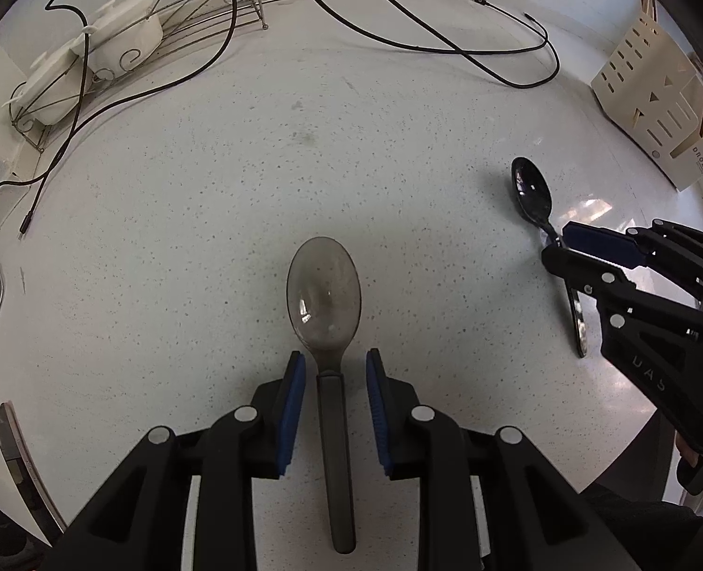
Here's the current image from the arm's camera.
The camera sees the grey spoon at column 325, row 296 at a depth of 13.3cm.
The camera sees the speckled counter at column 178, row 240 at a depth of 14.0cm.
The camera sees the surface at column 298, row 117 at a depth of 16.1cm.
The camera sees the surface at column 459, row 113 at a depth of 16.9cm.
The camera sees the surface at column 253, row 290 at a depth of 13.6cm.
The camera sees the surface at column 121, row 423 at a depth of 11.4cm.
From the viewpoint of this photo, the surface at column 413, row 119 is 16.4cm away.
